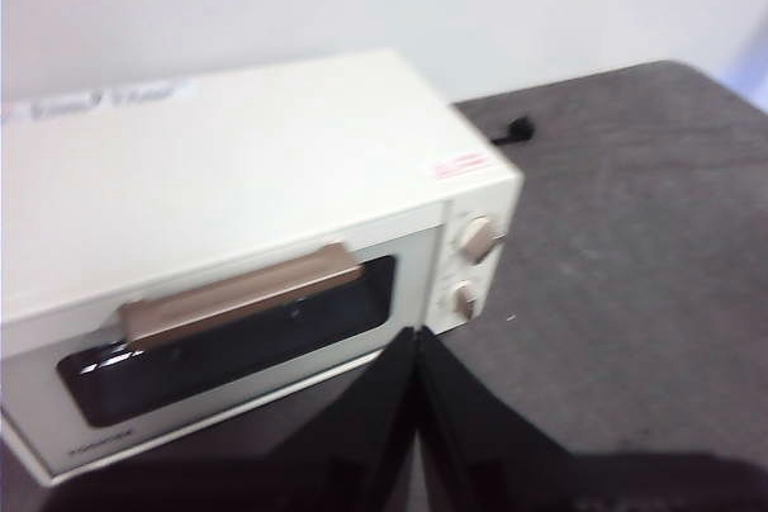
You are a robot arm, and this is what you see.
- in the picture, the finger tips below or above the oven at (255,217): below
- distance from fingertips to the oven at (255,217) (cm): 25.7
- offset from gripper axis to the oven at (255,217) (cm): left 10.0, down 4.6
